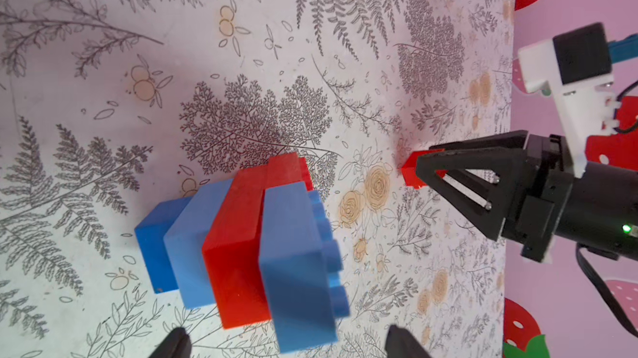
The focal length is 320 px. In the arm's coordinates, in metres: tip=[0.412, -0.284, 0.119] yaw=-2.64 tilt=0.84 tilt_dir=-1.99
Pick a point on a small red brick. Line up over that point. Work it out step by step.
Small red brick: pixel (410, 171)
Spot straight below the gripper: (284, 332)
Error right in the image ≈ 0.233 m
Error up in the image ≈ 0.034 m
Image right, in the arm's axes = (cos(yaw), sin(yaw)) = (cos(-2.64), sin(-2.64)) = (-0.877, -0.481)
Image up, in the arm's axes = (-sin(yaw), cos(yaw)) = (0.481, -0.877)
Move = error right × image right + error up × image up = 0.233 × (-0.877, -0.481) + 0.034 × (0.481, -0.877) = (-0.188, -0.142) m
Target = tip + move = (0.412, -0.284) + (-0.188, -0.142) = (0.224, -0.426) m
Distance to move = √((-0.188)² + (-0.142)²) = 0.236 m
Lined up already (within 0.02 m)? 0.236 ≥ 0.02, so no
